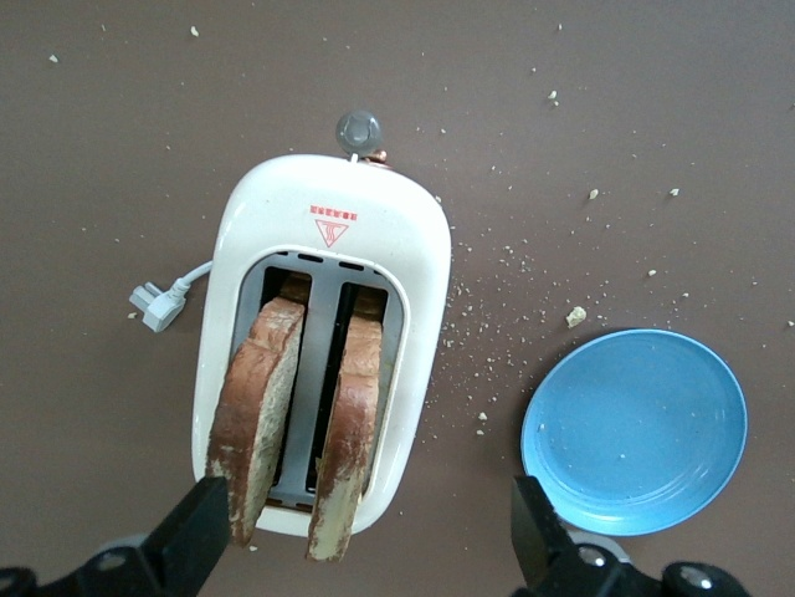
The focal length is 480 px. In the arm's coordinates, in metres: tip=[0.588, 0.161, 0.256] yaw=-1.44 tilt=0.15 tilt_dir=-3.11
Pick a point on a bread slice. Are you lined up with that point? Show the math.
Bread slice: at (352, 422)
Going straight down, the gripper lands at: (378, 433)
Error right in the picture: about -0.010 m
Error up in the picture: about 0.006 m
Picture right, in the arm's axes = (cos(yaw), sin(yaw)) = (cos(-1.44), sin(-1.44)) = (0.130, -0.991)
Picture up, in the arm's axes = (-sin(yaw), cos(yaw)) = (0.991, 0.130)
Move = error right * picture right + error up * picture up = -0.010 * (0.130, -0.991) + 0.006 * (0.991, 0.130) = (0.005, 0.011) m
New position = tip + move = (0.588, 0.161) + (0.005, 0.011) = (0.593, 0.172) m
Length of the move = sqrt(0.005^2 + 0.011^2) = 0.012 m
Lined up (within 0.02 m)? 0.012 < 0.02, so yes
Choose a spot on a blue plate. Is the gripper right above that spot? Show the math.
Blue plate: at (634, 432)
Going straight down, the gripper lands at: (378, 433)
Error right in the picture: about 0.217 m
Error up in the picture: about -0.121 m
Picture right, in the arm's axes = (cos(yaw), sin(yaw)) = (cos(-1.44), sin(-1.44)) = (0.130, -0.991)
Picture up, in the arm's axes = (-sin(yaw), cos(yaw)) = (0.991, 0.130)
Move = error right * picture right + error up * picture up = 0.217 * (0.130, -0.991) + (-0.121) * (0.991, 0.130) = (-0.092, -0.231) m
New position = tip + move = (0.588, 0.161) + (-0.092, -0.231) = (0.496, -0.070) m
Length of the move = sqrt((-0.092)^2 + (-0.231)^2) = 0.249 m
Lined up (within 0.02 m)? 0.249 >= 0.02, so no
